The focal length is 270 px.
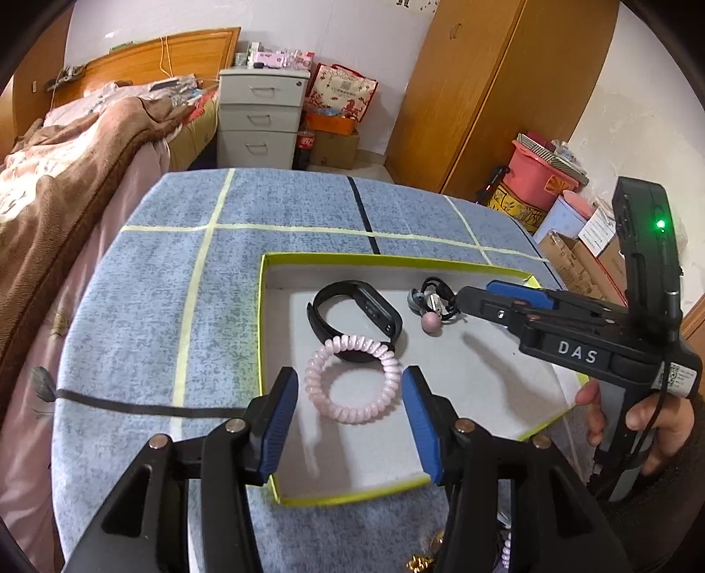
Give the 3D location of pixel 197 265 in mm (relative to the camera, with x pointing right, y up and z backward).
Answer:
(-120, 30, -190)

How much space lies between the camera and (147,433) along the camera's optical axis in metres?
0.108

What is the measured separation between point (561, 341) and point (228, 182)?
33.7 centimetres

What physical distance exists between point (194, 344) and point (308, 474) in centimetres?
10.5

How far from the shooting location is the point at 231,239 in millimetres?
218

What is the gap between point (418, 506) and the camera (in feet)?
0.403

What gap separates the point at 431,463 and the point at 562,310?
0.169 meters

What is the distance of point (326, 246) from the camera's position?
242mm

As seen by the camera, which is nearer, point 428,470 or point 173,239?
point 428,470

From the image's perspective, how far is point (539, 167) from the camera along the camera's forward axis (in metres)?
0.738

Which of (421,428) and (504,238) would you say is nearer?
(421,428)

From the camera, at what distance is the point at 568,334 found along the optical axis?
9.2 cm

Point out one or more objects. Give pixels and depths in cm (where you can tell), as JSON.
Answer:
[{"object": "pink spiral hair tie", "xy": [353, 381]}, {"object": "black fitness band", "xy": [355, 315]}, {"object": "table", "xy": [153, 308], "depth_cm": 15.7}]

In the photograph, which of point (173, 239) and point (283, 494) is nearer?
point (283, 494)

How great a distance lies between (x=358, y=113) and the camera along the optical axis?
126.4cm

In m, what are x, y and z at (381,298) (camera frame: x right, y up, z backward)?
(0.023, 0.003, -0.190)

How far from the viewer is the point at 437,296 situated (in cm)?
21.2

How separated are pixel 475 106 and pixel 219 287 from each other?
1.077 m
